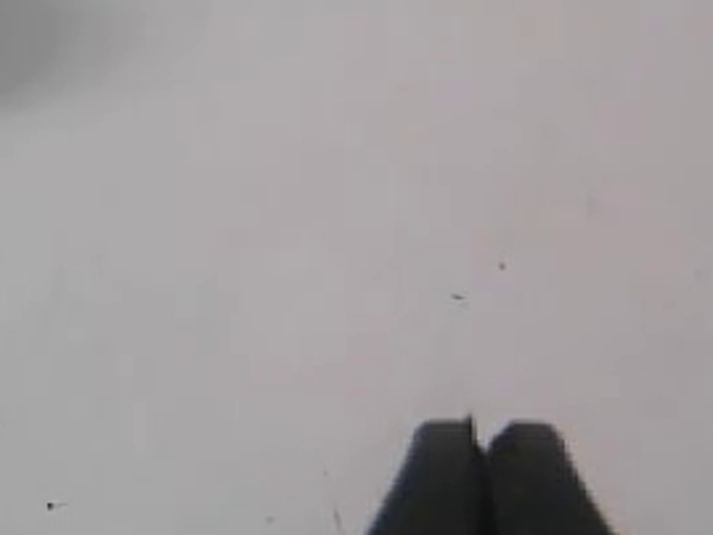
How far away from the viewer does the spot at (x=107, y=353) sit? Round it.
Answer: 32 cm
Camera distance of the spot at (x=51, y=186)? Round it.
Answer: 37 cm
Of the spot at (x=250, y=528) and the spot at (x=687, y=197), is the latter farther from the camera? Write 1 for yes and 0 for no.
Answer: 1
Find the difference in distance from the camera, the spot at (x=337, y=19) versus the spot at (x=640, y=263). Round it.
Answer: 9 cm
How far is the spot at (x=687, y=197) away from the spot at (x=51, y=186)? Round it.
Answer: 17 cm
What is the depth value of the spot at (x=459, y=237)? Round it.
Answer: 33 cm
